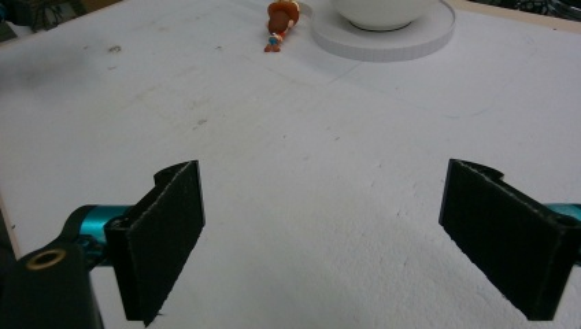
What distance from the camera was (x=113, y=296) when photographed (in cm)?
17.7

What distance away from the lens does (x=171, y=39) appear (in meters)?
0.405

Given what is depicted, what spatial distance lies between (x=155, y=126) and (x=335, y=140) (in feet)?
0.552

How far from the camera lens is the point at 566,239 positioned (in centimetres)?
6.1

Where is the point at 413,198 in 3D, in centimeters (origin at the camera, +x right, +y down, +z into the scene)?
(8.4, 2.2, 20.1)

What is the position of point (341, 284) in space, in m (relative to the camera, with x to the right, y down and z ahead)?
(0.030, 0.067, 0.168)

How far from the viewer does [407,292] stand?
0.161 m

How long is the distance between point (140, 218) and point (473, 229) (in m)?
0.090

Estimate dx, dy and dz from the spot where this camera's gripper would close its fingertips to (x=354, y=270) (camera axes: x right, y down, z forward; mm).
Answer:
(29, 53, 60)

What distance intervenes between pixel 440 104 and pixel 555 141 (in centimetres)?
8.5

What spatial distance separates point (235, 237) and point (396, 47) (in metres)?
0.248

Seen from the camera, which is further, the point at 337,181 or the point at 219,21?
the point at 219,21

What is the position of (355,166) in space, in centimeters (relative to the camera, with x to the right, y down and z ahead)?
(5.0, 0.1, 22.3)

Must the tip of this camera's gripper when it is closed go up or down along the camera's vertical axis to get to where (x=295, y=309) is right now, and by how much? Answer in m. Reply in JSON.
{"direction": "down", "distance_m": 0.070}

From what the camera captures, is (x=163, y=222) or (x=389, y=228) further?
(x=389, y=228)

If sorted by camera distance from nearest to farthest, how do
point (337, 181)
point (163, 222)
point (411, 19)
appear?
point (163, 222), point (337, 181), point (411, 19)

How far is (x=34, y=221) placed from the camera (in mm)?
221

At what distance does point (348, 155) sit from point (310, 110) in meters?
0.065

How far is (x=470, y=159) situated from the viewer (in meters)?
0.217

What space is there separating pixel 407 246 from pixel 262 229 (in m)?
0.091

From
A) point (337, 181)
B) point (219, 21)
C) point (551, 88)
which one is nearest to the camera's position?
point (337, 181)

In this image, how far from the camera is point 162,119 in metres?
0.286

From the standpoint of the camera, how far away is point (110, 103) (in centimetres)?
31.6

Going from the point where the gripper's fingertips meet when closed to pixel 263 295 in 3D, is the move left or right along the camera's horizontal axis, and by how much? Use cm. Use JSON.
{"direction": "left", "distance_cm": 2.4}

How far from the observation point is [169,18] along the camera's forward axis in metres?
0.457

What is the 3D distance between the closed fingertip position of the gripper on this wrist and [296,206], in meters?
0.096

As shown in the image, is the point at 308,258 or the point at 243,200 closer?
the point at 308,258
